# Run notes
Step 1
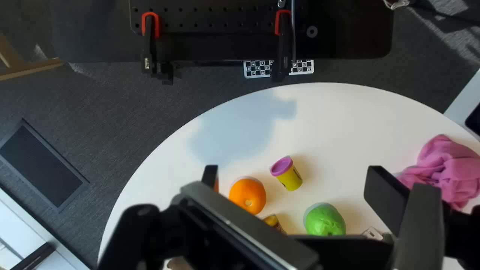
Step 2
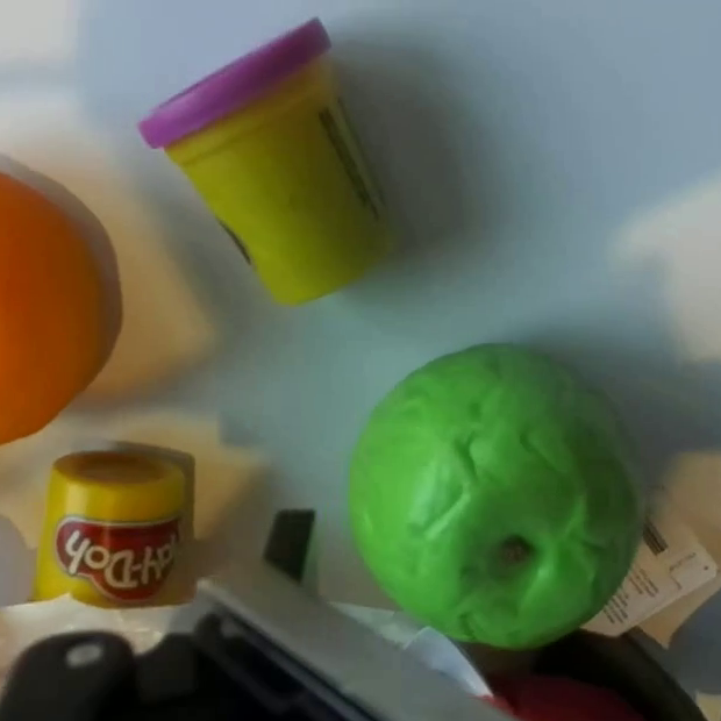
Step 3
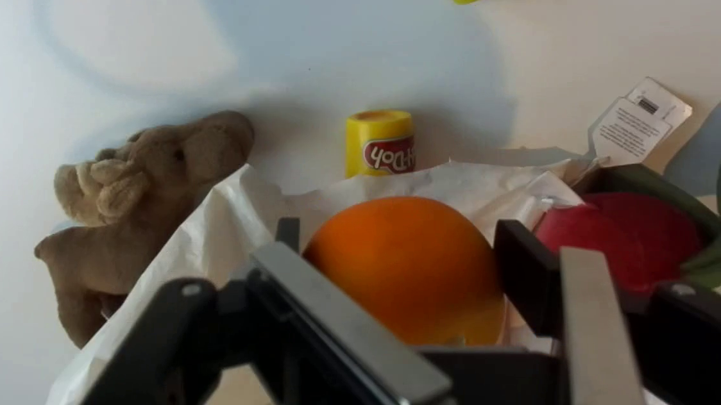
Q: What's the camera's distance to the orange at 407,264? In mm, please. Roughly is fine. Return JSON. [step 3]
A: {"result_mm": 136}
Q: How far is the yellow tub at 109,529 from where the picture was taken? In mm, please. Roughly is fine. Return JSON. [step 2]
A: {"result_mm": 237}
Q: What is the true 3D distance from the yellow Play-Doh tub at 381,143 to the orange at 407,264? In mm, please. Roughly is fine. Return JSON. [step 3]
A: {"result_mm": 131}
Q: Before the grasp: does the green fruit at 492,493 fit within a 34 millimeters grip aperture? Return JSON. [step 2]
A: {"result": false}
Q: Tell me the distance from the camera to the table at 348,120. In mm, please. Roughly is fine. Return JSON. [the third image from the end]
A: {"result_mm": 555}
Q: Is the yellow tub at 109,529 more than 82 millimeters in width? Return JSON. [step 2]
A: {"result": false}
